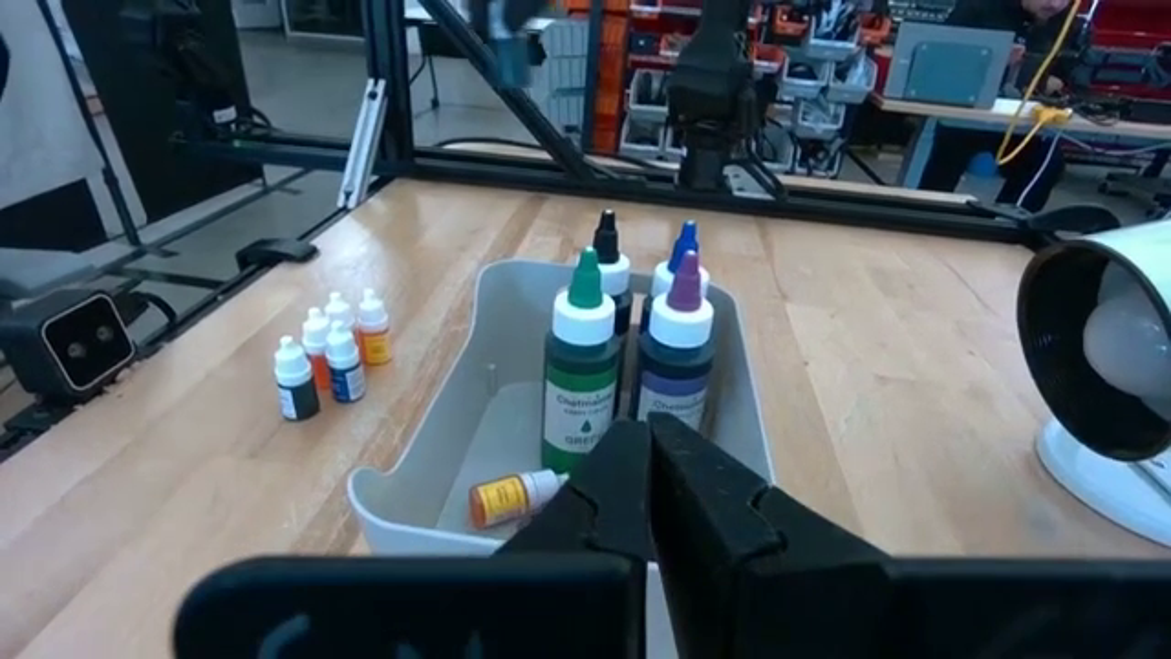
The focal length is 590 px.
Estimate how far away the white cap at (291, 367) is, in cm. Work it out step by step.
Actual size ≈ 2.6 cm
Opposite edges: (282, 339), (297, 386)
Apparent size = √((297 - 282)² + (386 - 339)²) = 49 px
Depth = focal length × actual size / apparent size = 590 × 2.6 / 49 = 31.3 cm
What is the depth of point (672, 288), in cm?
26.1
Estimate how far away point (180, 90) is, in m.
0.67
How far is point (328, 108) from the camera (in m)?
3.33
